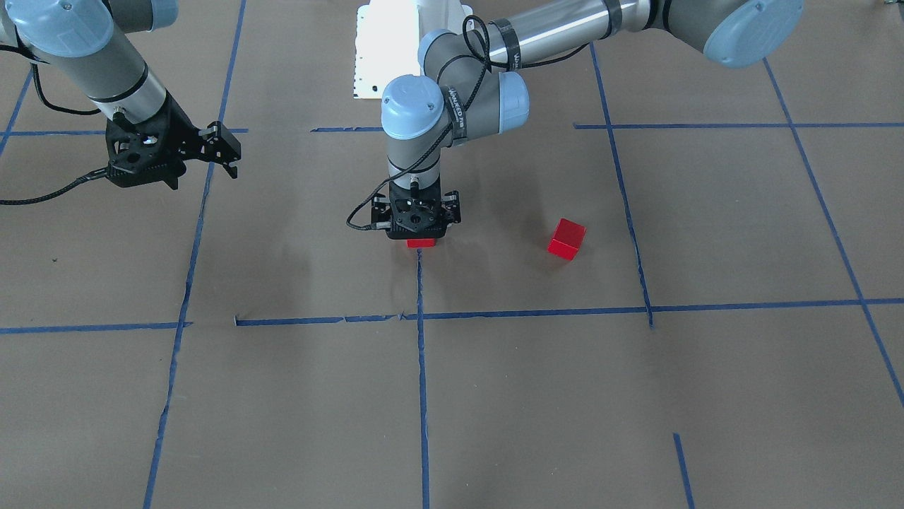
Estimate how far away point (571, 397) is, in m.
0.790
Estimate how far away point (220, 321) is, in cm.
81.7
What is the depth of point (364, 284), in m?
0.855
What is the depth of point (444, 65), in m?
0.688
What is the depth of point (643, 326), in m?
0.849
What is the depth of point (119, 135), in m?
0.581
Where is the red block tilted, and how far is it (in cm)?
(566, 242), 84.9 cm
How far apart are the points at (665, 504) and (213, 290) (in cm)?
80.1
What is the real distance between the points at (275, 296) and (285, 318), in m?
0.048
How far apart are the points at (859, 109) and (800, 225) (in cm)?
36.7
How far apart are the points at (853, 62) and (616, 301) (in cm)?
87.1
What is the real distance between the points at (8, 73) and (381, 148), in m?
0.790
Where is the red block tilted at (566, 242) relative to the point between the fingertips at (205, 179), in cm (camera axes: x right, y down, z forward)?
57.9, 9.4, 9.5
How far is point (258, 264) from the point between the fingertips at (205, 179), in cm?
17.3
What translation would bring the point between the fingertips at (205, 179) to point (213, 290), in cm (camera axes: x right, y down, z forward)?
-3.1, 17.7, 8.7
